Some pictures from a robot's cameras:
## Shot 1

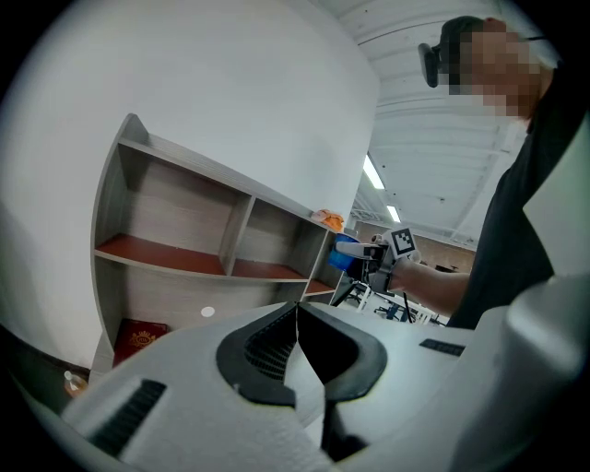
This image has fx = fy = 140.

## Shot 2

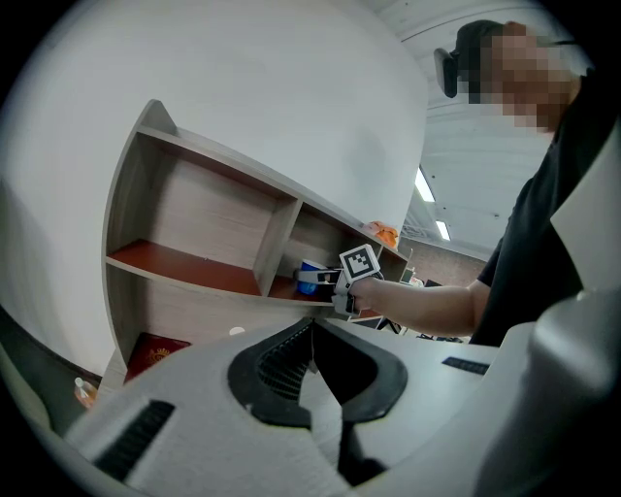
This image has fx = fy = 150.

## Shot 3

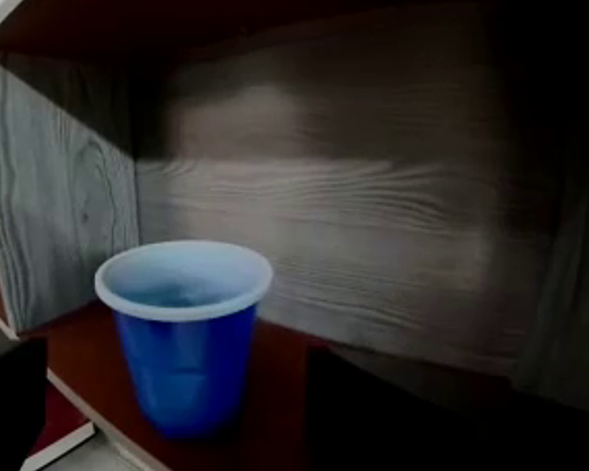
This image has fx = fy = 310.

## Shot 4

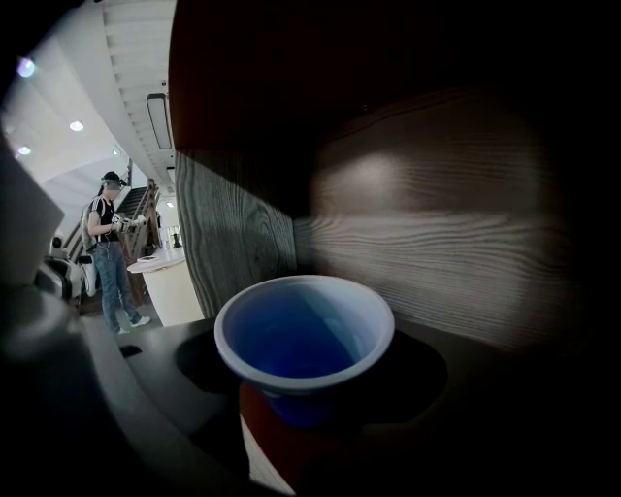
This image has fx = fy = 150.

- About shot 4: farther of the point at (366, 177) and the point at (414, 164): The point at (366, 177)
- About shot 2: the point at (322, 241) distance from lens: 18.9 inches
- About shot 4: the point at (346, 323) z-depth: 4.0 inches
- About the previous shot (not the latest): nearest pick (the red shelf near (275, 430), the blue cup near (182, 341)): The blue cup
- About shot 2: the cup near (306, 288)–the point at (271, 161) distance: 13.3 inches
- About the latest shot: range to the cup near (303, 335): 4.2 inches
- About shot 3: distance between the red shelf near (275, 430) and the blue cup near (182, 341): 2.8 inches
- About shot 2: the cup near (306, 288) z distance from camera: 14.2 inches
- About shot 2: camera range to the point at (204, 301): 13.0 inches
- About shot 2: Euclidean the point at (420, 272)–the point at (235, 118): 228.5 inches
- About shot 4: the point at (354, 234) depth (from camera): 5.1 inches
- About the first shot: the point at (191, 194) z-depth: 12.5 inches
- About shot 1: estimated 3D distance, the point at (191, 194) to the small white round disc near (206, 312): 15.9 inches
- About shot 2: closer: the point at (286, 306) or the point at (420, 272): The point at (286, 306)
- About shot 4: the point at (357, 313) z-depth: 3.8 inches
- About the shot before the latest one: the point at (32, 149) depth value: 6.1 inches
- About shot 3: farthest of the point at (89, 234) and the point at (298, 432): The point at (89, 234)
